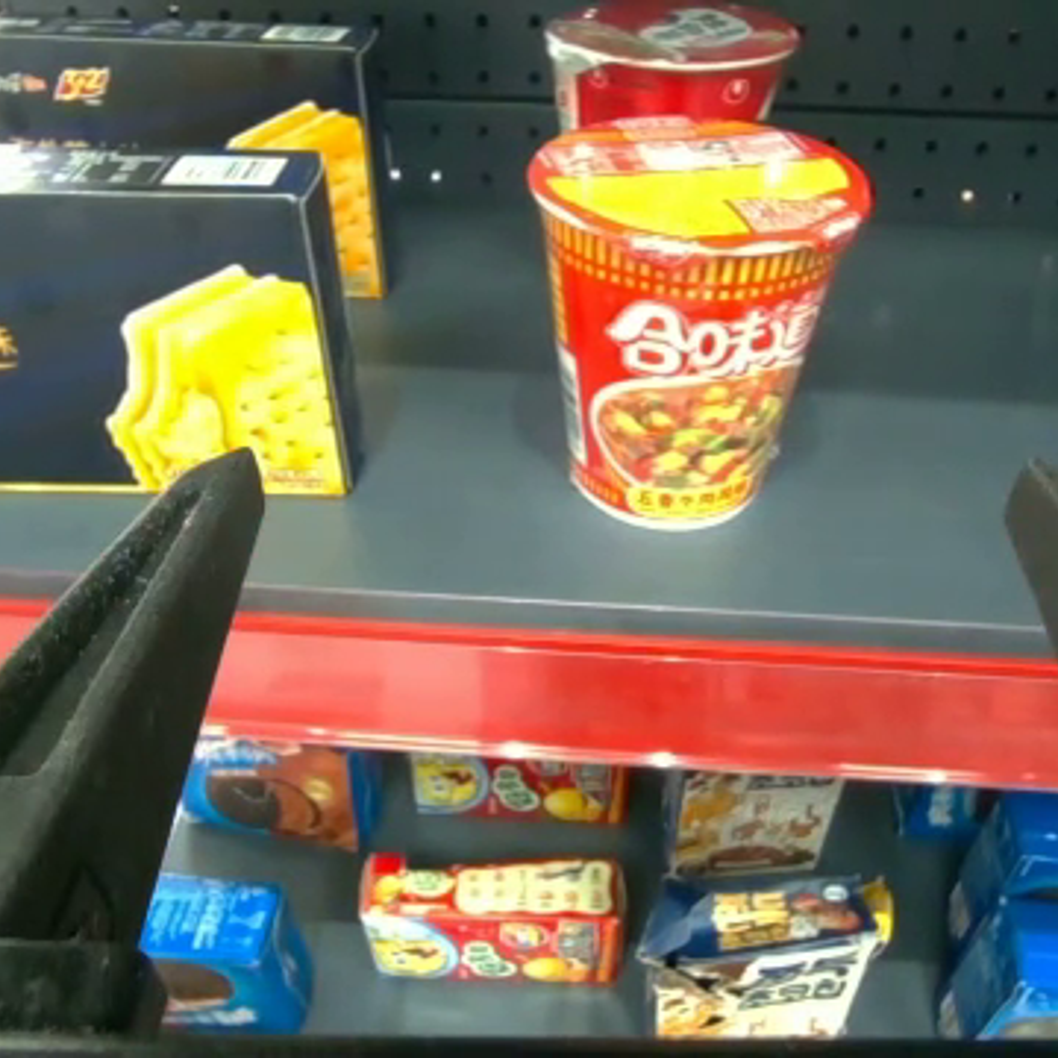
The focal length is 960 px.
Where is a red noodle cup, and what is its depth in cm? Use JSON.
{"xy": [706, 210], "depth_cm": 24.0}
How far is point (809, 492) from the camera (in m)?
0.314
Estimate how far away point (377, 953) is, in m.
0.559
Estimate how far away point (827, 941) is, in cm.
45.6
